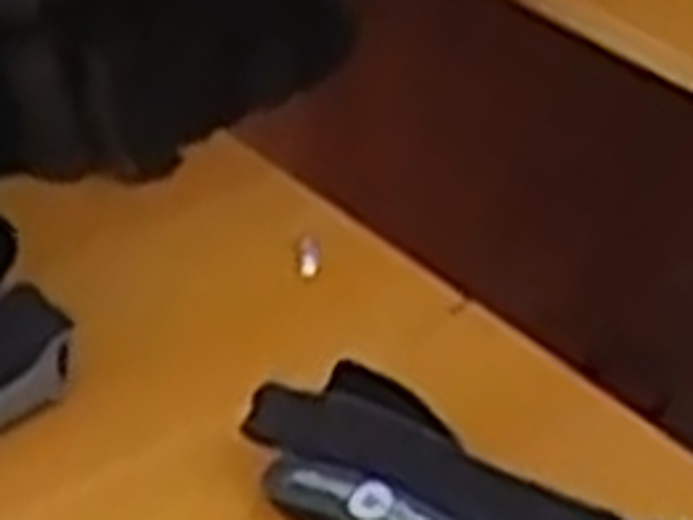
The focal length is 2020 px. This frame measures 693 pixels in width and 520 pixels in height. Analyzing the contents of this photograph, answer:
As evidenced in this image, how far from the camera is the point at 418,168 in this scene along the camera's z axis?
4.262 ft

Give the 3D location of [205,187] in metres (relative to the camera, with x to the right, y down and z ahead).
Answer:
(-0.054, -0.028, 0.777)

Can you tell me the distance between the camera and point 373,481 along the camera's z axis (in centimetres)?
60.4

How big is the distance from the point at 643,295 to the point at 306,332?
62.5cm

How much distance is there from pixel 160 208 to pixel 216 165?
1.50 inches

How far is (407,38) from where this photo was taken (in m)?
1.22

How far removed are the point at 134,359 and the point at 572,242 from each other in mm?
661

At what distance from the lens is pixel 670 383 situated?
1.37 metres

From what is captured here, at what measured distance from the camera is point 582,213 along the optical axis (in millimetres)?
1261

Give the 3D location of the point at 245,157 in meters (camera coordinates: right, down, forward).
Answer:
(-0.039, -0.040, 0.790)

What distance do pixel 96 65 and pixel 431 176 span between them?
56.9 centimetres

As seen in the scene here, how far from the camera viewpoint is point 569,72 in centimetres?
113.8

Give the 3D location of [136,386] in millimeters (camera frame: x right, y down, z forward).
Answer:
(-69, 42, 662)

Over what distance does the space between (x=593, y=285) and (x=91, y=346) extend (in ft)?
2.27

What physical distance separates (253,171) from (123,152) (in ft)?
0.17

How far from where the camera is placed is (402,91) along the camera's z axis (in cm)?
124.8

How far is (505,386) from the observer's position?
0.71m
